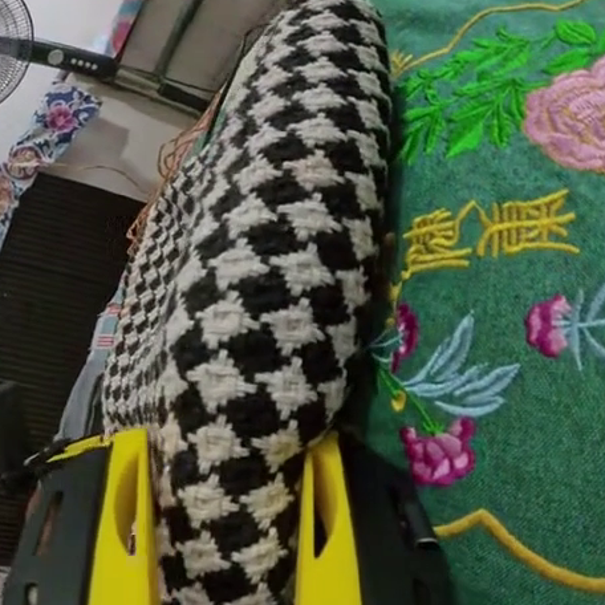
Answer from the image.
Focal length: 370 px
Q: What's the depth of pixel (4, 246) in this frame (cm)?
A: 105.4
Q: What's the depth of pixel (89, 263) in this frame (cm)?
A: 120.6
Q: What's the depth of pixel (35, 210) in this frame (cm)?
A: 112.8
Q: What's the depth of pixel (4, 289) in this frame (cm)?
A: 103.5
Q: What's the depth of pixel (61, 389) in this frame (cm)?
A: 108.6
